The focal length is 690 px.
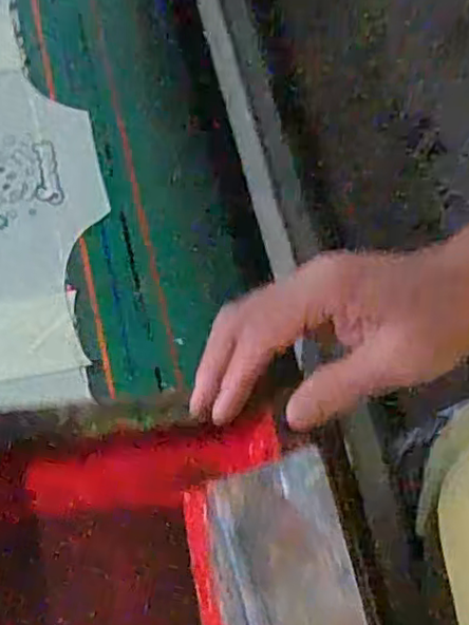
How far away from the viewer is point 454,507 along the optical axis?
14.92 inches

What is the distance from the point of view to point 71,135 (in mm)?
542

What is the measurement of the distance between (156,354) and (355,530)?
184 millimetres

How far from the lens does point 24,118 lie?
0.545m

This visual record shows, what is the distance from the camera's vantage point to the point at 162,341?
1.577 ft

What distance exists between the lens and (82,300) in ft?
1.591

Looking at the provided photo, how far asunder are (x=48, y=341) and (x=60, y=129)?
0.569ft

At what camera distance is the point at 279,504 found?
1.232 ft

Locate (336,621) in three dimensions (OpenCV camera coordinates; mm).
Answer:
(53, 157, 339)

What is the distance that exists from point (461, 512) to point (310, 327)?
0.420ft

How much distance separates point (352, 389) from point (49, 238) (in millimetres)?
257

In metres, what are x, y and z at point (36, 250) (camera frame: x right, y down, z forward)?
(-0.142, -0.043, 0.496)

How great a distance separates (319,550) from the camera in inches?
14.09

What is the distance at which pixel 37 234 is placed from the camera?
503 mm

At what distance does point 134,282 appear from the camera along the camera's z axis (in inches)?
19.74

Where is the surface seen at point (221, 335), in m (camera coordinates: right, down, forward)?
(-0.008, 0.014, 0.392)
